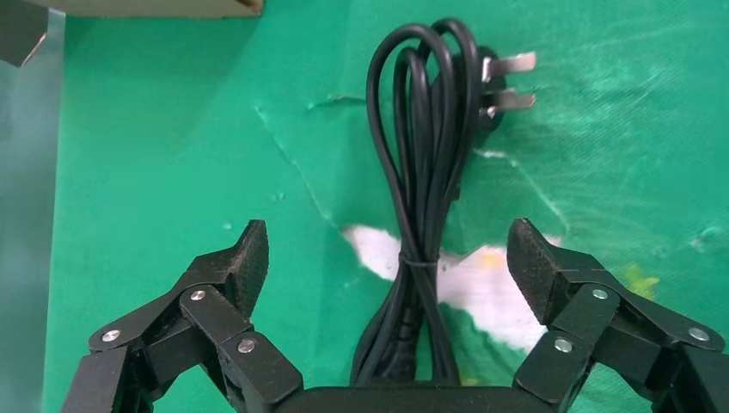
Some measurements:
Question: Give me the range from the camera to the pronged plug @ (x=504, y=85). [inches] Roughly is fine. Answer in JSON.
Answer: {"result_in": 7}

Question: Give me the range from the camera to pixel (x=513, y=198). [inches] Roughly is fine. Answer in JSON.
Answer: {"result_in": 7}

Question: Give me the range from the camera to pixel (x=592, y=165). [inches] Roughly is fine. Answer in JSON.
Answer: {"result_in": 7}

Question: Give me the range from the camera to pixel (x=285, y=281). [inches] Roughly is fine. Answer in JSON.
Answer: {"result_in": 9}

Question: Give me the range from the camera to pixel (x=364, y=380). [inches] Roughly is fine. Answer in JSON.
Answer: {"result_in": 8}

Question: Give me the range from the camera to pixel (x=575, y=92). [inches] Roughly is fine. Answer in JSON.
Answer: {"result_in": 7}

